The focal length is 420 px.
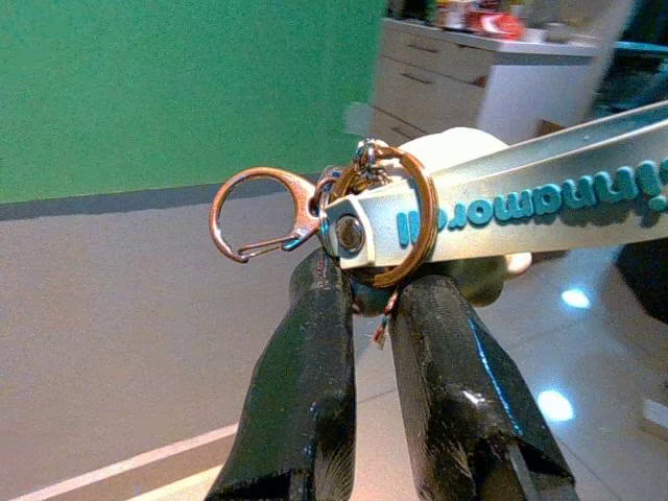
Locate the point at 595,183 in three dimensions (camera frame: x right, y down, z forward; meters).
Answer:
(0.042, -0.011, 0.068)

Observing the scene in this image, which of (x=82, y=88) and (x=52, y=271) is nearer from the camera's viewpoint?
(x=82, y=88)

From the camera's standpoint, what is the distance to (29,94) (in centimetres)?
39.6

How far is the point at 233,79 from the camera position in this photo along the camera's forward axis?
0.465 meters

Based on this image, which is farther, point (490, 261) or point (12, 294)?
point (12, 294)

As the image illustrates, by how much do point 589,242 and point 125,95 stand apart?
0.468m

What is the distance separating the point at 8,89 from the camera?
387 millimetres

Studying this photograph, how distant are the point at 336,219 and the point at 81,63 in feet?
1.400

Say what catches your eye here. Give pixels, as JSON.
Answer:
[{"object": "copper clasp", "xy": [256, 214]}]

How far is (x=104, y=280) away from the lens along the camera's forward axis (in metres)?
0.536

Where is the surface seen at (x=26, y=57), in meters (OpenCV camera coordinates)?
(-0.280, -0.173, 0.380)

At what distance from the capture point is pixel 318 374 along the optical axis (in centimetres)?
6.1

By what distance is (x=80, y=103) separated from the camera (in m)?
0.417

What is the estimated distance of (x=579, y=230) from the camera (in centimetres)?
7.1

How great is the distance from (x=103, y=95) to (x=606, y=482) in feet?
3.642

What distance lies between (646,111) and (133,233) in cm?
53.9

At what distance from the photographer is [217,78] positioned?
1.501 feet
